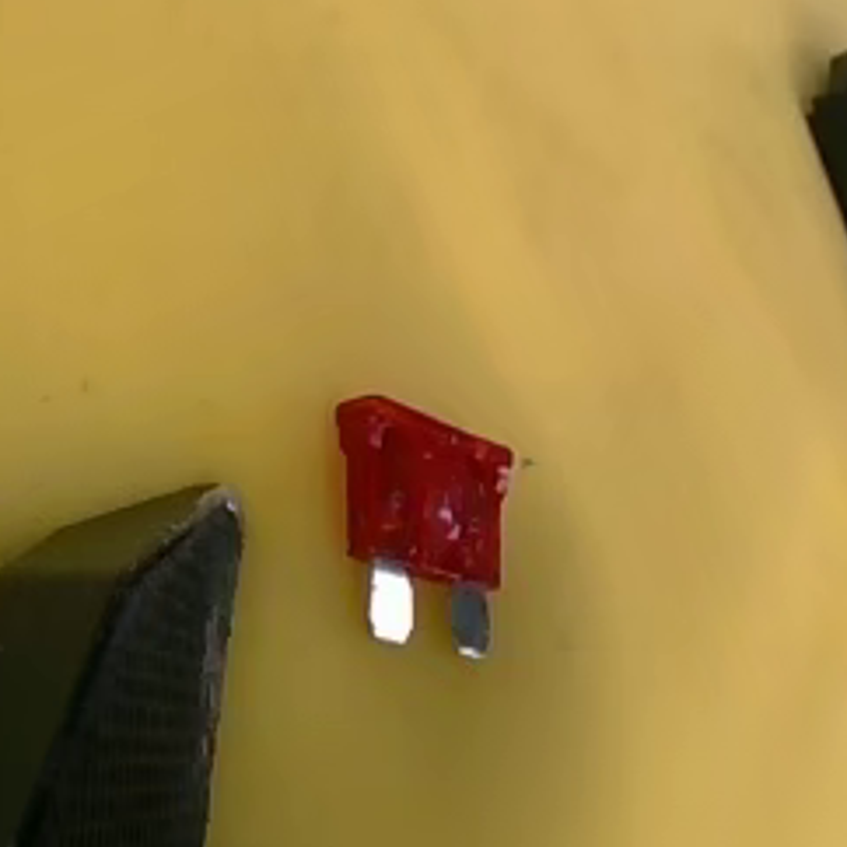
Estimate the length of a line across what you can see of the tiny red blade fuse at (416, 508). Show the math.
Actual size ≈ 1.9 cm
Edge pixels: (400, 641), (427, 418)
Size in the image = √((427 - 400)² + (641 - 418)²) = 225 px
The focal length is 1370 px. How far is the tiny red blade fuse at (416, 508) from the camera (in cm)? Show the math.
Depth = focal length · actual size / size in the image = 1370 · 1.9 / 225 = 11.6 cm
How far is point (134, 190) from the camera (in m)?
0.103
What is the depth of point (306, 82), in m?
0.124
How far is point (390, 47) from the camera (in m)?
0.138
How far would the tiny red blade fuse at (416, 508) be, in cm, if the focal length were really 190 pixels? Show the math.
Depth = focal length · actual size / size in the image = 190 · 1.9 / 225 = 1.6 cm
